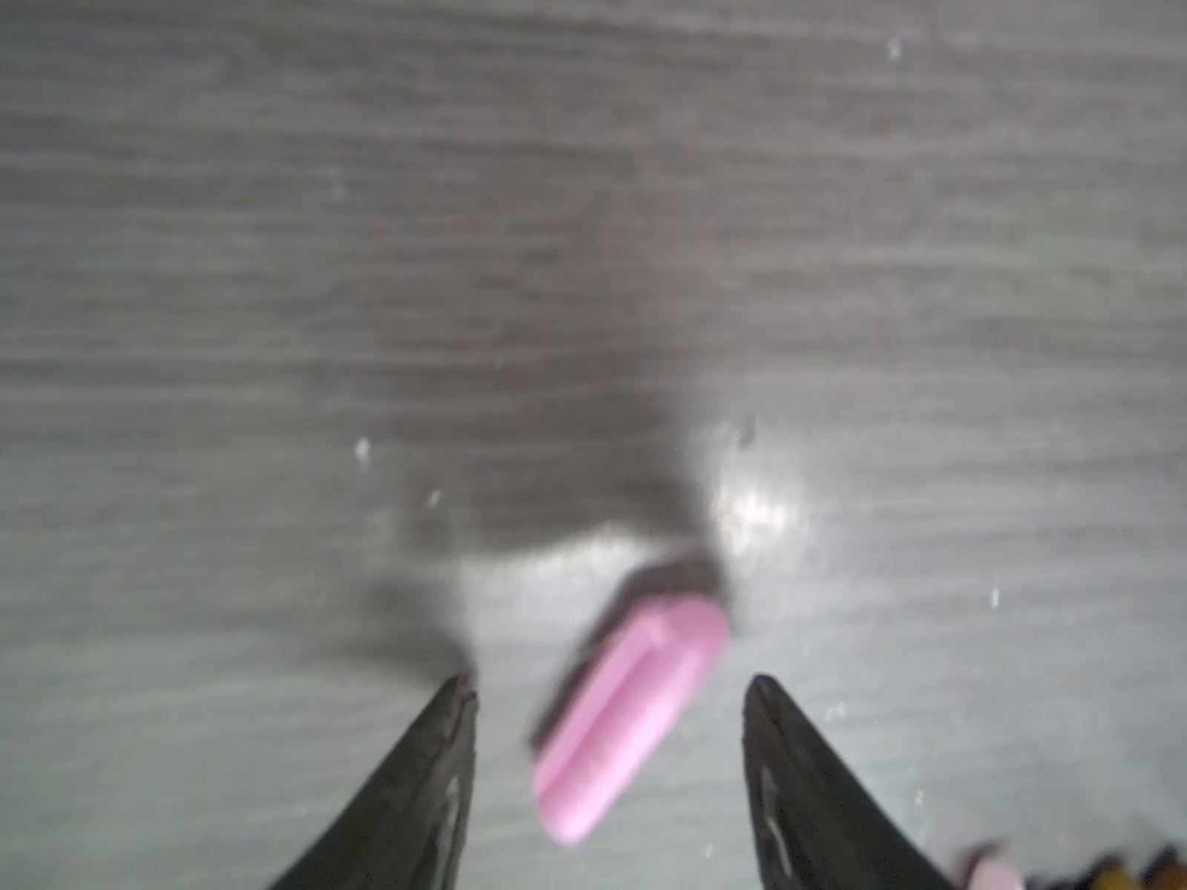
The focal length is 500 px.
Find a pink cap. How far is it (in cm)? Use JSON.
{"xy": [664, 650], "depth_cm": 8.8}
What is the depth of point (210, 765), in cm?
9.9
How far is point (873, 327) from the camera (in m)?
0.08
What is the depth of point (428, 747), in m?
0.07
